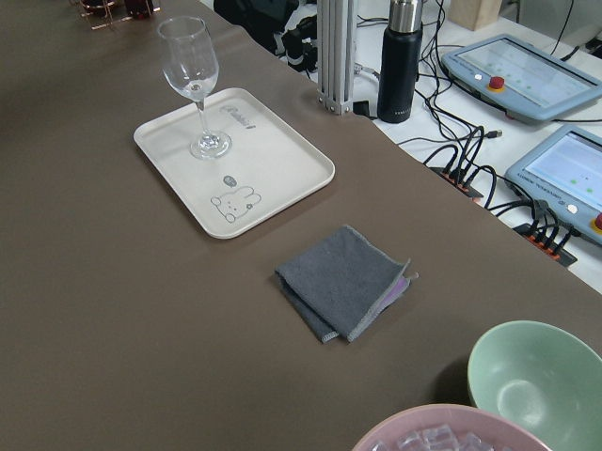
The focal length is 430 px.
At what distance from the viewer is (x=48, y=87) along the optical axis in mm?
856

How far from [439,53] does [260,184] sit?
0.69m

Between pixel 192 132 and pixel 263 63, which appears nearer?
pixel 192 132

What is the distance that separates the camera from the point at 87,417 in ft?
1.46

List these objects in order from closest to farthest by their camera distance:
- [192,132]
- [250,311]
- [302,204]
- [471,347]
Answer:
[471,347] → [250,311] → [302,204] → [192,132]

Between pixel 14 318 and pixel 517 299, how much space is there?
0.60m

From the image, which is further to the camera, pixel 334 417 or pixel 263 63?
pixel 263 63

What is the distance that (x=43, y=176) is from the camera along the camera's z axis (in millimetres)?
688

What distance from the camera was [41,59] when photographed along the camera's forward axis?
0.93 m

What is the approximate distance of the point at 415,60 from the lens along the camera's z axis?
2.662 ft

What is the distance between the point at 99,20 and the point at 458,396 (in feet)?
3.62

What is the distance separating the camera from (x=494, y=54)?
1006 millimetres

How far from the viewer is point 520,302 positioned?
1.682 feet

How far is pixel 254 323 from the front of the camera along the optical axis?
50.7 cm

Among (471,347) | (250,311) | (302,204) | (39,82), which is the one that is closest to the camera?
(471,347)

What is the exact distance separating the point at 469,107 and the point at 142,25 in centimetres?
76.5

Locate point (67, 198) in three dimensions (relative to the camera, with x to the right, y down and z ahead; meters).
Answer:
(-0.353, -0.038, 0.653)

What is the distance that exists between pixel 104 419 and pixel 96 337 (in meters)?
0.10

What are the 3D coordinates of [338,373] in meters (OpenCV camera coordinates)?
(0.038, 0.160, 0.465)

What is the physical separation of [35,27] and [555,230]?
1.18 metres

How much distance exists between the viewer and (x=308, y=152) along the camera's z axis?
0.70 metres

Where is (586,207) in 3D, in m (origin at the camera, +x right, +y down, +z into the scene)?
(0.458, -0.027, 0.698)

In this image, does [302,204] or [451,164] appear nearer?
[302,204]
